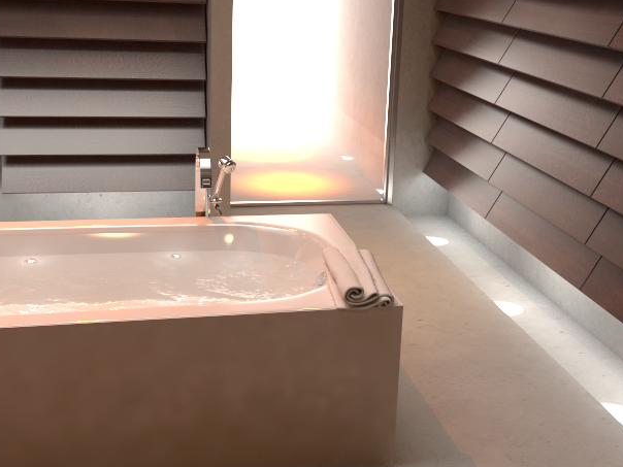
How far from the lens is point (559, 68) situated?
3663 millimetres

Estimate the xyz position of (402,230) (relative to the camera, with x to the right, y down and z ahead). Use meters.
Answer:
(0.49, -0.02, 4.88)

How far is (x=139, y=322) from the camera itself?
93.0 inches

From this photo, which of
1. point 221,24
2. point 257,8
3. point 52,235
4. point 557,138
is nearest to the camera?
point 52,235

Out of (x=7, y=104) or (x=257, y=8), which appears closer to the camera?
(x=7, y=104)

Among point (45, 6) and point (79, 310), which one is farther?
point (45, 6)

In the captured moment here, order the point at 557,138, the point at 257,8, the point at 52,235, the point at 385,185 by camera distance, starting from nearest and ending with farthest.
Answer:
the point at 52,235 → the point at 557,138 → the point at 257,8 → the point at 385,185

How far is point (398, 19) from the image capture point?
5.04 m

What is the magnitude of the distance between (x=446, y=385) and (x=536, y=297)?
120cm

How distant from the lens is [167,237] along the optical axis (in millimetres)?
3141

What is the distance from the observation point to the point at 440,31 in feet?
16.6

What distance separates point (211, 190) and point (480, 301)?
1.49 meters

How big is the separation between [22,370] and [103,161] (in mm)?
2488

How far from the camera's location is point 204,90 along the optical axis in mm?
4770

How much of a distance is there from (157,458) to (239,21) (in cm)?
297

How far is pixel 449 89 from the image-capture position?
199 inches

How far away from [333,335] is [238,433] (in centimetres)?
37

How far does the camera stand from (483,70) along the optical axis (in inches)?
179

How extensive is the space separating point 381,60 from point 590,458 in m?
2.95

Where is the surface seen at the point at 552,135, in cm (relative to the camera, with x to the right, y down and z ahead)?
(103, -42, 385)

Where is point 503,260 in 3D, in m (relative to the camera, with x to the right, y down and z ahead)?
(0.99, 0.14, 4.65)

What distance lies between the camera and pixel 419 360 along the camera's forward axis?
334 centimetres

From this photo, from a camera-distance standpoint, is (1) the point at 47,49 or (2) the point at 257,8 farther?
(2) the point at 257,8
